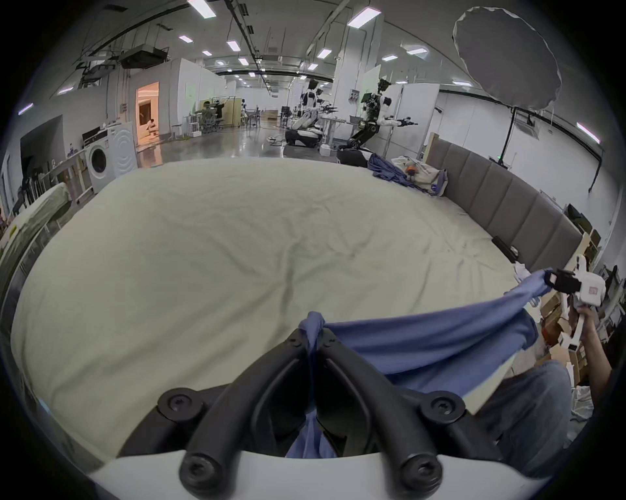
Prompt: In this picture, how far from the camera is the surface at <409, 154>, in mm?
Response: It's 2529 millimeters away.

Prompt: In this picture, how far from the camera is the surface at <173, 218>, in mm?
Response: It's 382 millimeters away.

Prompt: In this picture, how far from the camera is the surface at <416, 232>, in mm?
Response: It's 503 millimeters away.

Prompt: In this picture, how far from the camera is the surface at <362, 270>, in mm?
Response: It's 343 millimeters away.

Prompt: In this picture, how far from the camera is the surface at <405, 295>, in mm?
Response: It's 309 millimeters away.

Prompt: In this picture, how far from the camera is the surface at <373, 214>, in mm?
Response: It's 544 millimeters away.

